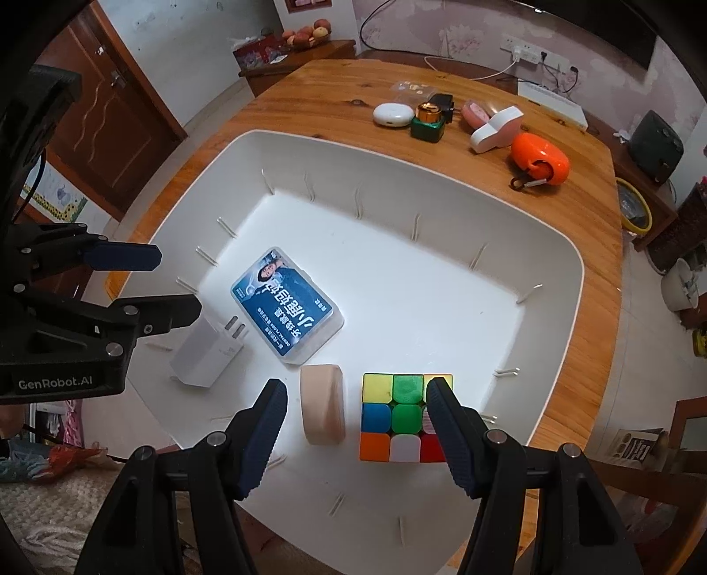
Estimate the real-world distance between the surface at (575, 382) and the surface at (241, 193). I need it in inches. around 14.7 in
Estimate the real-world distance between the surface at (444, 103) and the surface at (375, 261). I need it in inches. around 10.2 in
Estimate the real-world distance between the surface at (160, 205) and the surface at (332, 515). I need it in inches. around 18.2 in
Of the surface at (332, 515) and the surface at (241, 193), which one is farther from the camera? the surface at (241, 193)
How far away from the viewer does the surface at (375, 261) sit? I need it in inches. around 9.4 in
